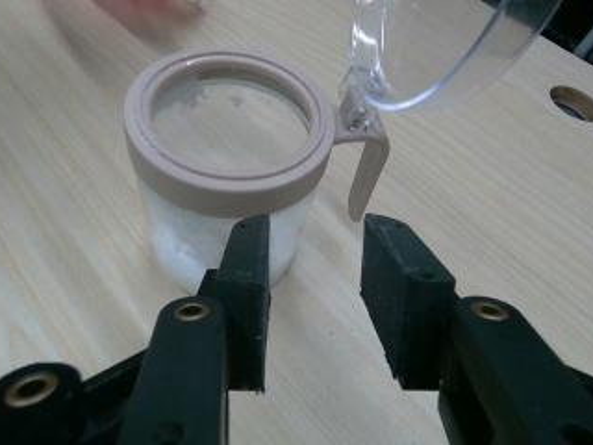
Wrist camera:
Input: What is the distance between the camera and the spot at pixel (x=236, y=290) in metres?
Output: The estimated depth of the spot at pixel (x=236, y=290) from the camera is 0.075 meters.
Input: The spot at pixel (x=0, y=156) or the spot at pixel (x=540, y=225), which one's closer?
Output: Checking the spot at pixel (x=540, y=225) against the spot at pixel (x=0, y=156), the one with less depth is the spot at pixel (x=0, y=156).
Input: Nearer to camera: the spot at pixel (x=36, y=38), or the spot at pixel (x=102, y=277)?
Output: Comparing the spot at pixel (x=36, y=38) with the spot at pixel (x=102, y=277), the nearer to the camera is the spot at pixel (x=102, y=277).
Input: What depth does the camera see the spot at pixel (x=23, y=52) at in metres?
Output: From the viewpoint of this photo, the spot at pixel (x=23, y=52) is 0.281 meters away.
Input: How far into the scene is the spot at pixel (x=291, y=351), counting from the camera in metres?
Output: The scene depth at the spot at pixel (x=291, y=351) is 0.196 meters.
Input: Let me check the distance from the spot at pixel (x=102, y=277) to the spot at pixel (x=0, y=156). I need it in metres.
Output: distance from the spot at pixel (x=102, y=277) to the spot at pixel (x=0, y=156) is roughly 0.104 meters
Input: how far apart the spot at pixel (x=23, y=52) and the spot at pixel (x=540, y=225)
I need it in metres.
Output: The spot at pixel (x=540, y=225) lies at a distance from the spot at pixel (x=23, y=52) of about 0.381 meters.
